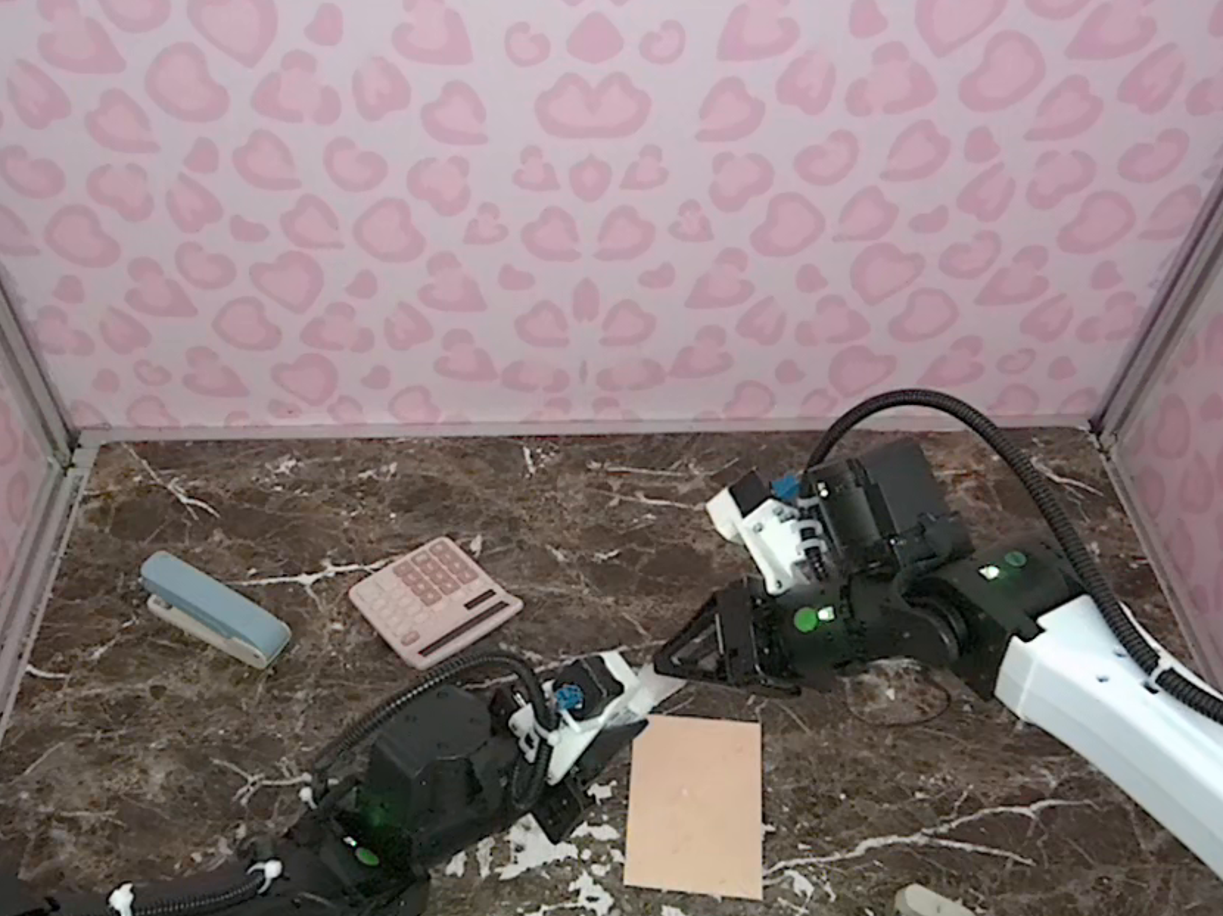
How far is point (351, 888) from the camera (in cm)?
61.8
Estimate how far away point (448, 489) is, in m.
1.181
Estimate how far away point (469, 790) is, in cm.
65.7
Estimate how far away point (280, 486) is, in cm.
118.8
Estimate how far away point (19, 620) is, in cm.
110.9
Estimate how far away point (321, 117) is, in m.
0.992
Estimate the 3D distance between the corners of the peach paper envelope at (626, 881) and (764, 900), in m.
0.111
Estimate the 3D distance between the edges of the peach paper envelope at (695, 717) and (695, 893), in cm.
15.8
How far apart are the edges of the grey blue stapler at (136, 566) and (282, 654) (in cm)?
16.6
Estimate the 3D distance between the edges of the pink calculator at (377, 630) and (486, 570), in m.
0.120
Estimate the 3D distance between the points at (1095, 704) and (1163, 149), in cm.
72.7
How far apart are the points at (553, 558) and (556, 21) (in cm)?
49.7
